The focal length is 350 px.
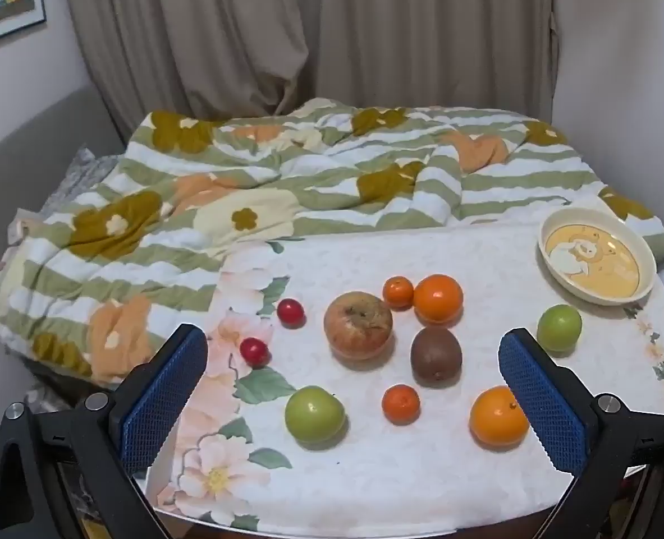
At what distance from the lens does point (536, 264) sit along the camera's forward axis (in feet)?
1.37

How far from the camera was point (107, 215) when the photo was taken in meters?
0.86

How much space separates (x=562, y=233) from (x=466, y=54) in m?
1.18

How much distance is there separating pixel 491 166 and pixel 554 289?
67.7 cm

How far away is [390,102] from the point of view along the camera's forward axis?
141.4cm

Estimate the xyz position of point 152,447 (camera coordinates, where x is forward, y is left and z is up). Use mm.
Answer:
(76, 49, -49)

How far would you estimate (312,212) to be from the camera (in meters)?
0.86

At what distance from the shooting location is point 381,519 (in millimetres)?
242

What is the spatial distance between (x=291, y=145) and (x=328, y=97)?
19.67 inches

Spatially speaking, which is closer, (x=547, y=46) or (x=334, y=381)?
(x=334, y=381)

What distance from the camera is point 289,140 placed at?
3.575ft

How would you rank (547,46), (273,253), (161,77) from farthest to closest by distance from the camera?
(161,77)
(547,46)
(273,253)

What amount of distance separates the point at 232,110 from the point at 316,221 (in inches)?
33.49

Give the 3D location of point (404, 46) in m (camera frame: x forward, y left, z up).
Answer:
(1.217, -0.298, 0.938)

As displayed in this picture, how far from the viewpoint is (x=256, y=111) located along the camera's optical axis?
4.462 ft

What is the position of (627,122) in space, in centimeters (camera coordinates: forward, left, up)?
(73.7, -96.2, 44.9)

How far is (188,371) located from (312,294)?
1.113 feet

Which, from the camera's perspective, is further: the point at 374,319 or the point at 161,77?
the point at 161,77

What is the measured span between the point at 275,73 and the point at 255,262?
3.389 feet

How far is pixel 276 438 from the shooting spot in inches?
12.24

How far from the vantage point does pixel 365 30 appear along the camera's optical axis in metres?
1.18

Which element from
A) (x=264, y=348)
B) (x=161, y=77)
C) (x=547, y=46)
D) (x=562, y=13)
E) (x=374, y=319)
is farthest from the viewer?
(x=161, y=77)
